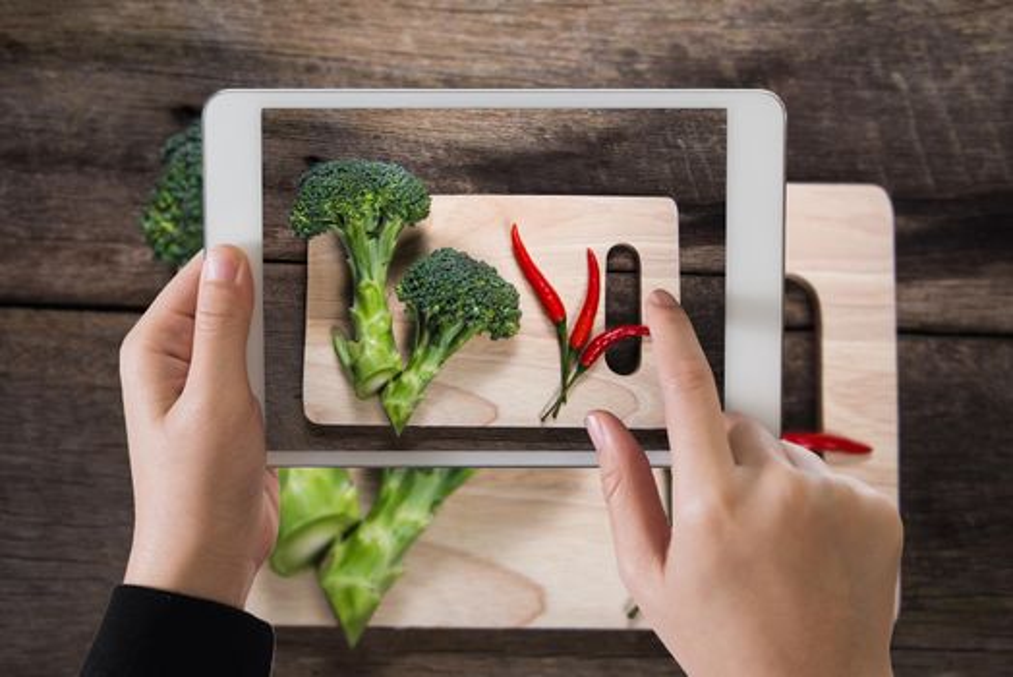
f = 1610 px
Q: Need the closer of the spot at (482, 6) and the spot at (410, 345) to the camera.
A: spot at (410, 345)
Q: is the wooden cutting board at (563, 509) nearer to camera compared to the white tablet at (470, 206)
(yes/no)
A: No.
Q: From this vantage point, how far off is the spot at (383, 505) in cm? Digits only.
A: 65
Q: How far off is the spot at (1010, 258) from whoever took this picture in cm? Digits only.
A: 71
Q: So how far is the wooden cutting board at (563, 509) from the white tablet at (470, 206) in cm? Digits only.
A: 16
